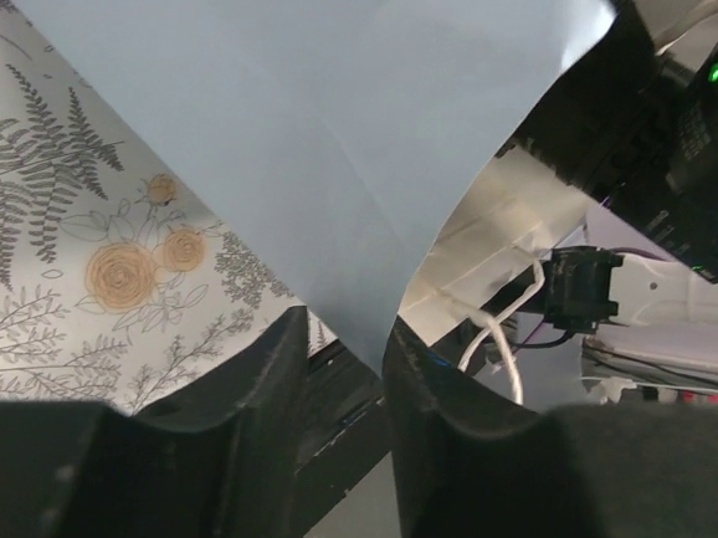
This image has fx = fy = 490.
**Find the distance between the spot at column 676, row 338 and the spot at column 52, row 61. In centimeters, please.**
83.1

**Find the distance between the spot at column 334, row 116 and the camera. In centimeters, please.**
14.3

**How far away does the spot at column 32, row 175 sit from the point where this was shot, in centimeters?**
24.3

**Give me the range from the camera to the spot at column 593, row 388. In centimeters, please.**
84.7

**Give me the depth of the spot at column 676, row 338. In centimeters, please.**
73.6

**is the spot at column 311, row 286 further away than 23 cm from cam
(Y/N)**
N

